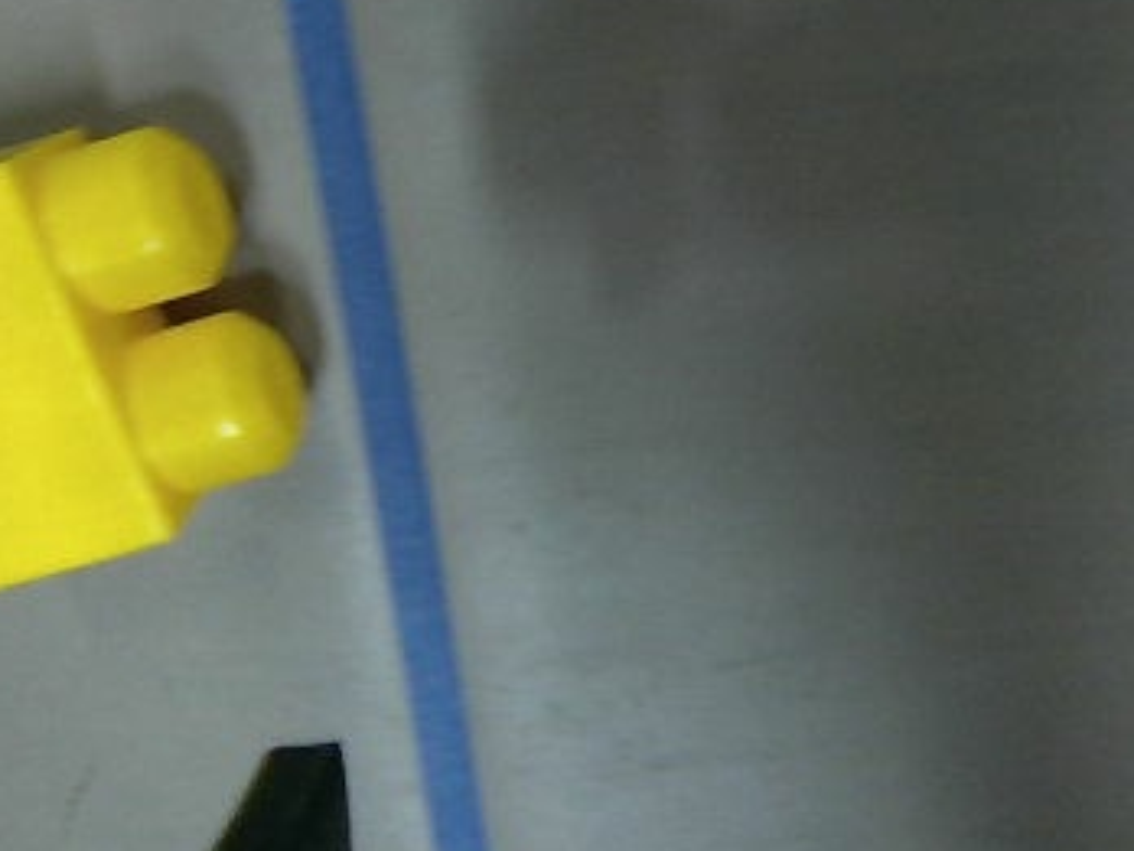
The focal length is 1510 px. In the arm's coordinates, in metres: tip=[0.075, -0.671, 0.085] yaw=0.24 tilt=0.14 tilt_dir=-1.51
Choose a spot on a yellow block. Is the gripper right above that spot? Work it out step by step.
Yellow block: at (24, 357)
Spot straight below the gripper: (788, 435)
Offset right in the picture: about -0.108 m
Offset up in the picture: about 0.025 m
Picture right, in the arm's axes = (cos(yaw), sin(yaw)) = (cos(0.24), sin(0.24)) = (0.971, 0.238)
Picture up, in the arm's axes = (-sin(yaw), cos(yaw)) = (-0.238, 0.971)
Move = offset right * picture right + offset up * picture up = -0.108 * (0.971, 0.238) + 0.025 * (-0.238, 0.971) = (-0.111, -0.001) m
New position = tip + move = (0.075, -0.671) + (-0.111, -0.001) = (-0.036, -0.672) m
Length of the move = sqrt((-0.111)^2 + (-0.001)^2) = 0.111 m
Lined up (within 0.02 m)? 0.111 >= 0.02, so no
